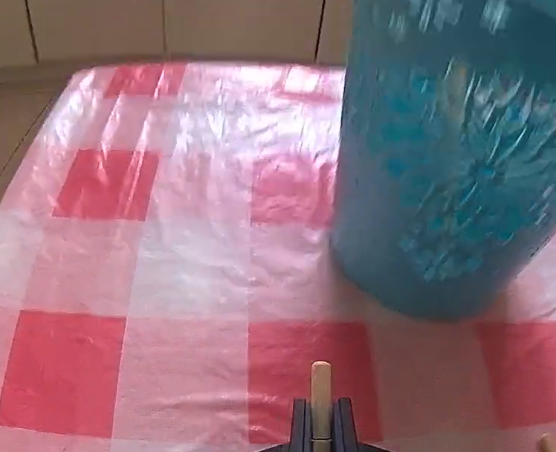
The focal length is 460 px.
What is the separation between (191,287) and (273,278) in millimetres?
39

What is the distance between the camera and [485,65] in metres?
0.106

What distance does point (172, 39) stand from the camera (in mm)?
1056

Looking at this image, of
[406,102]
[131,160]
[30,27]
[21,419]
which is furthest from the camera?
[30,27]

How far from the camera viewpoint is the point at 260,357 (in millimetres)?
189

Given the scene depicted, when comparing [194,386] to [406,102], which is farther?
[194,386]

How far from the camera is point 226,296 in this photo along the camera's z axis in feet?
0.683

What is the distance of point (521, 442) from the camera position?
16.6 cm

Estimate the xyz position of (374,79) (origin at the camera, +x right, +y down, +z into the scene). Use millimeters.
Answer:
(30, -48, 142)

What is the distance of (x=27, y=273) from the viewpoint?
0.667 ft

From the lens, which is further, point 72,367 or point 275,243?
point 275,243

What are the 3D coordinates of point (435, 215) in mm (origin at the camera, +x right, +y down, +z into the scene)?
(55, -5, 155)

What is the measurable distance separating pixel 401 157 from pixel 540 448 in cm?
14.5

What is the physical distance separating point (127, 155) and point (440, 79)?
200mm

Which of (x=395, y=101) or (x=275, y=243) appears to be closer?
(x=395, y=101)

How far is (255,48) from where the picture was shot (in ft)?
3.528

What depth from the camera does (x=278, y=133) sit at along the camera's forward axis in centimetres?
29.1

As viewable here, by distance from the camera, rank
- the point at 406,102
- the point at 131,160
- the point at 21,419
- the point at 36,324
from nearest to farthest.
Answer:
1. the point at 406,102
2. the point at 21,419
3. the point at 36,324
4. the point at 131,160

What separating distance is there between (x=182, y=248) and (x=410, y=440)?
140 mm

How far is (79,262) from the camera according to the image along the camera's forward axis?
21.2 cm

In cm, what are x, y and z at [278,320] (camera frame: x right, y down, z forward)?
(0.0, 4.2, 20.2)

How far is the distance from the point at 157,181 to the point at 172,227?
36 mm

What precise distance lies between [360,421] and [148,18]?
3.550 feet
